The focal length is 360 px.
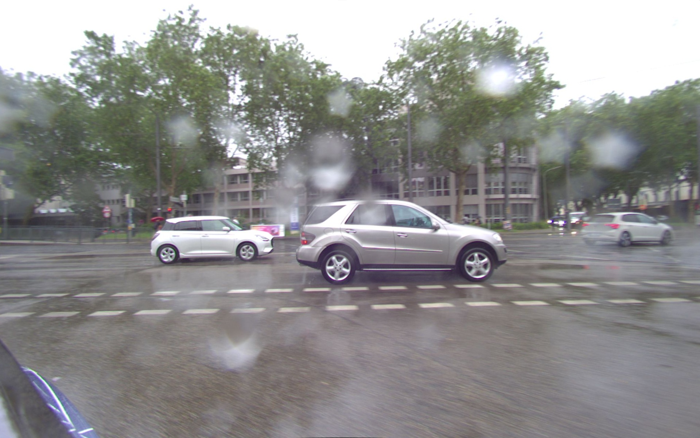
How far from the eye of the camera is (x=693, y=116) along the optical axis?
46253mm

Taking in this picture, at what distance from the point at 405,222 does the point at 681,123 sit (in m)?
61.9

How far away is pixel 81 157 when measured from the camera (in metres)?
52.8

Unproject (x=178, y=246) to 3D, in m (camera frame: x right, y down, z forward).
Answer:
(-5.24, 0.90, 11.51)

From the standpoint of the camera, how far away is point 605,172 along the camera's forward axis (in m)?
60.2

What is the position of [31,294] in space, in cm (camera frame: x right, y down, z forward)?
(-638, 151, 743)

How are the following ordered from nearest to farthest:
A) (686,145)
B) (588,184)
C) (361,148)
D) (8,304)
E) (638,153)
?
1. (8,304)
2. (361,148)
3. (686,145)
4. (638,153)
5. (588,184)

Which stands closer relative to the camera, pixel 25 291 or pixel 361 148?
pixel 25 291

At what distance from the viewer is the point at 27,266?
11.8m

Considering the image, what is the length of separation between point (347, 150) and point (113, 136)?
84.5 feet

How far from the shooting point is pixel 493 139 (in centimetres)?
3161

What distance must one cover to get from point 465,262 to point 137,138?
123 feet

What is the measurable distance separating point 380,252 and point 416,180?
4515cm

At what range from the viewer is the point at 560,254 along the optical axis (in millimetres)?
12778

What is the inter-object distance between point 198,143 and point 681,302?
35.9m

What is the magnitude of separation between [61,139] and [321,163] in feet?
134

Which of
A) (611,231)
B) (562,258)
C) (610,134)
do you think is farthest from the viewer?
(610,134)

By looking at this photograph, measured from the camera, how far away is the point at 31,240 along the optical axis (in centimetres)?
2478

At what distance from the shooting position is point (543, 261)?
10718mm

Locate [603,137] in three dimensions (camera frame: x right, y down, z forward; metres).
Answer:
(41.08, -12.44, 57.65)

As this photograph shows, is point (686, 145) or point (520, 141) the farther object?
point (686, 145)

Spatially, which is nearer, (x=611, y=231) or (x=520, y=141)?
(x=611, y=231)

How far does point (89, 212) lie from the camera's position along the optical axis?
73200mm
